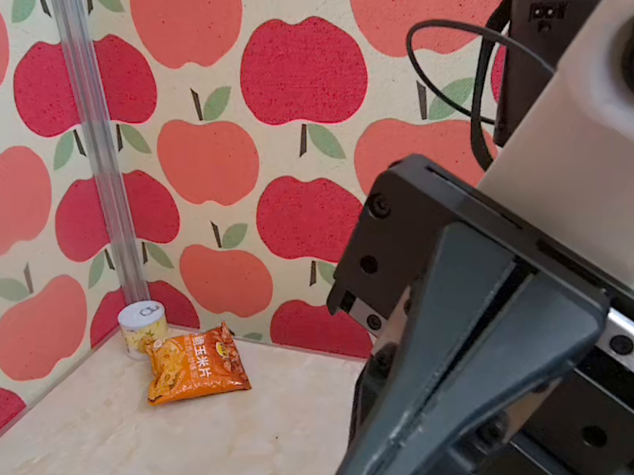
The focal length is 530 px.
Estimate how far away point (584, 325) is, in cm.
13.2
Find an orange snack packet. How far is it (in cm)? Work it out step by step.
Location: (197, 364)
Endpoints: (153, 370), (239, 355)
Span in the image = sqrt((239 - 153)^2 + (370 - 355)^2) = 87 px
True span: about 12.9 cm
Distance from the camera = focal length * true span / span in the image = 530 * 12.9 / 87 = 78.6 cm
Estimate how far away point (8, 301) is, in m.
0.798
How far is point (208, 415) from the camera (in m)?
0.746
